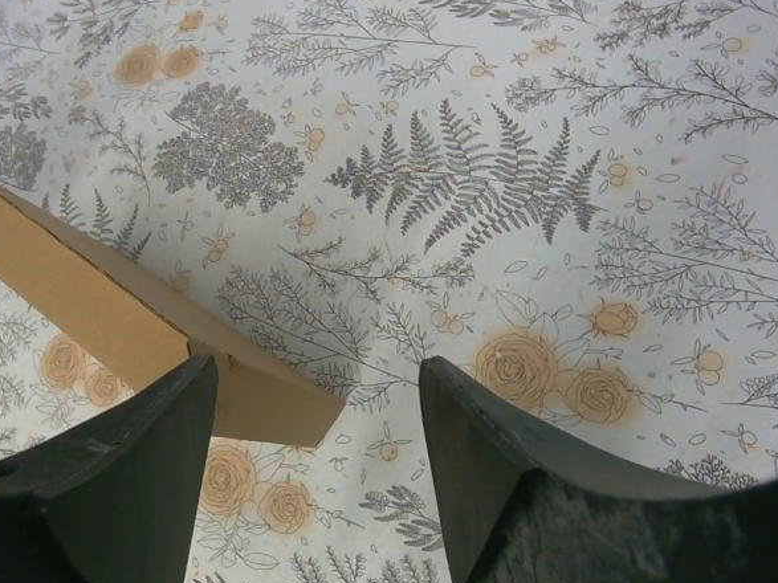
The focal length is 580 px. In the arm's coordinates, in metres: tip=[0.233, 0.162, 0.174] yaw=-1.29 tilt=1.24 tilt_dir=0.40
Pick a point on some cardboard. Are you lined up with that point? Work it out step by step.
Cardboard: at (133, 321)
Going straight down, the gripper lands at: (425, 435)
Error right in the image: about -0.086 m
Error up in the image: about 0.032 m
Image right, in the arm's axes = (cos(yaw), sin(yaw)) = (cos(-1.29), sin(-1.29)) = (0.277, -0.961)
Image up, in the arm's axes = (-sin(yaw), cos(yaw)) = (0.961, 0.277)
Move = error right * image right + error up * image up = -0.086 * (0.277, -0.961) + 0.032 * (0.961, 0.277) = (0.007, 0.092) m
New position = tip + move = (0.233, 0.162) + (0.007, 0.092) = (0.240, 0.254) m
Length of the move = sqrt(0.007^2 + 0.092^2) = 0.092 m
Lined up (within 0.02 m)? 0.092 >= 0.02, so no
